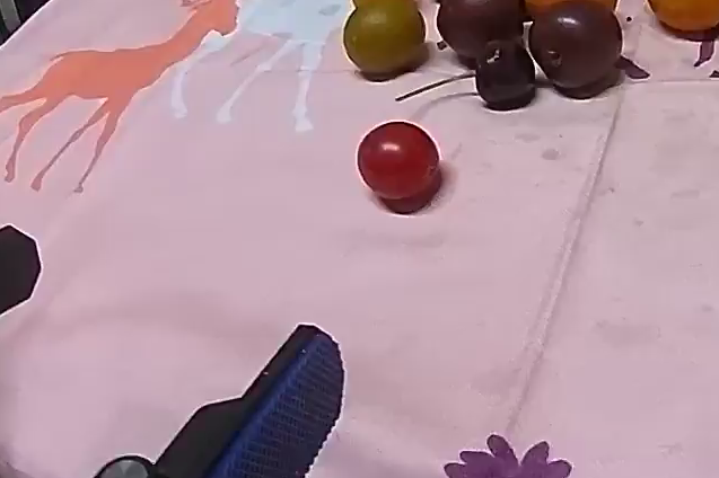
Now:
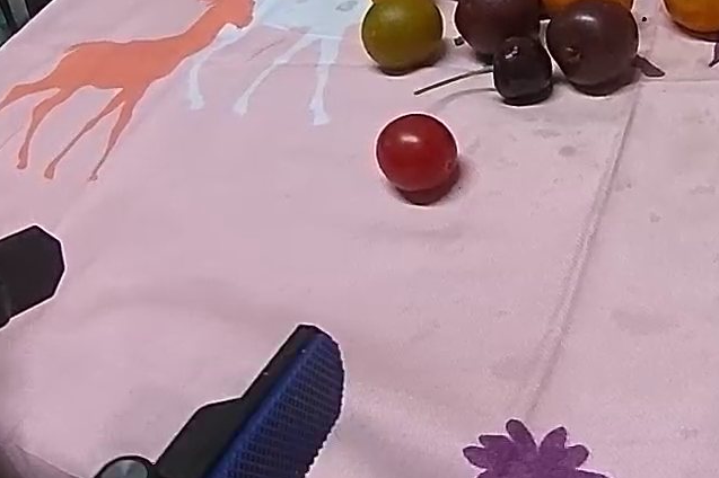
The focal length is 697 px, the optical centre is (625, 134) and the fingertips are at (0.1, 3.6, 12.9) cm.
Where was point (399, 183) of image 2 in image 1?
[380, 192]
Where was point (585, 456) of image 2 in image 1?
[567, 471]
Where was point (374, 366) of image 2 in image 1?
[355, 380]
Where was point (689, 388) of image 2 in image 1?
[672, 401]
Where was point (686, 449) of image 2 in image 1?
[669, 464]
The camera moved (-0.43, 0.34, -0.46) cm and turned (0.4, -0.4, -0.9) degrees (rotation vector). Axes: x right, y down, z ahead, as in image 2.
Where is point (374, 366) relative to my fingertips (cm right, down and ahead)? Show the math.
Match in image 1: (355, 380)
Lens distortion: too large to triangulate
Estimated depth ≈ 18.6 cm
Right of the camera ≈ -7.3 cm
Down from the camera ≈ 6.8 cm
Offset = (right, down, depth) − fingertips = (-7.3, 6.8, 18.6) − (0.1, 3.6, 12.9) = (-7.4, 3.2, 5.7) cm
Between the fingers? no
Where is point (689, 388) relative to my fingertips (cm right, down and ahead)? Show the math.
Match in image 1: (672, 401)
Lens distortion: too large to triangulate
Estimated depth ≈ 17.6 cm
Right of the camera ≈ 1.7 cm
Down from the camera ≈ 6.8 cm
Offset = (right, down, depth) − fingertips = (1.7, 6.8, 17.6) − (0.1, 3.6, 12.9) = (1.6, 3.2, 4.7) cm
Between the fingers? no
